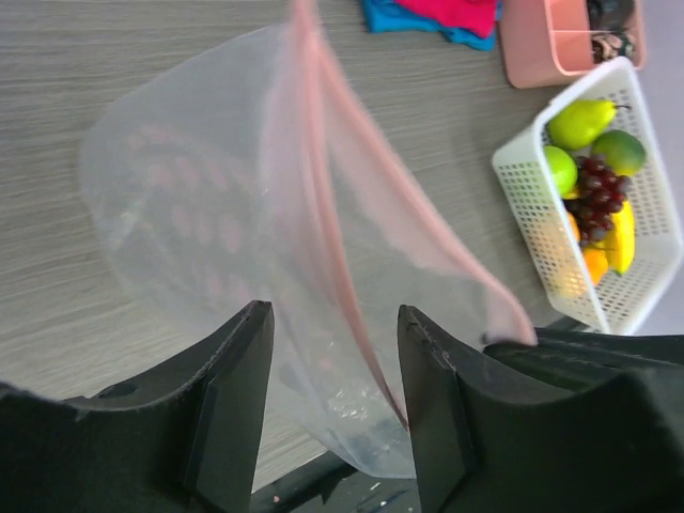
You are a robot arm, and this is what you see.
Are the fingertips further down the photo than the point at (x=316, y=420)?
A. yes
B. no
B
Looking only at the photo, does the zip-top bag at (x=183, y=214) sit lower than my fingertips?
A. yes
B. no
B
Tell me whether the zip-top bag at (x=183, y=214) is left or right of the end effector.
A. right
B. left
B
